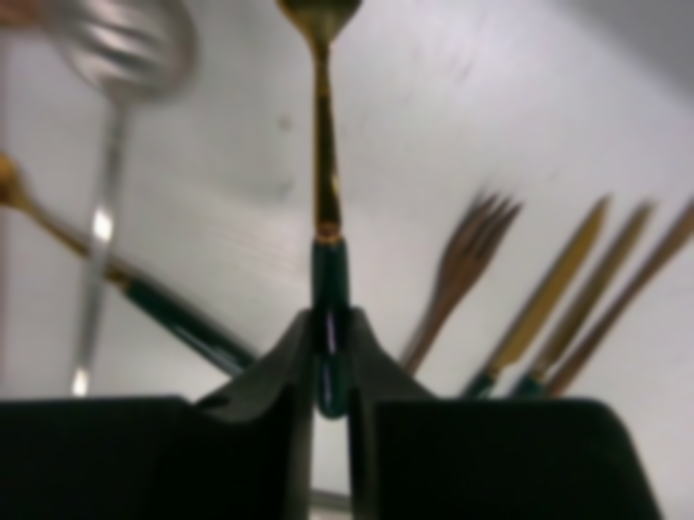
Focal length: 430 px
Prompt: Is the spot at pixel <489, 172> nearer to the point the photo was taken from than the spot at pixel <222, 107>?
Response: No

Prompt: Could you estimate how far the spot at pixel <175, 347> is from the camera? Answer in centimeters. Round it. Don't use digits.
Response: Twenty-two centimetres

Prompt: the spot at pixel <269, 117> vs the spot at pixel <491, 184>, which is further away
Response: The spot at pixel <491, 184>

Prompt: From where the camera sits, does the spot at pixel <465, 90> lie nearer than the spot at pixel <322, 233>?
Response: No

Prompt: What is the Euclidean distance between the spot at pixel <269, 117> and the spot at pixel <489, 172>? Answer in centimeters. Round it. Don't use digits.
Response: Ten centimetres

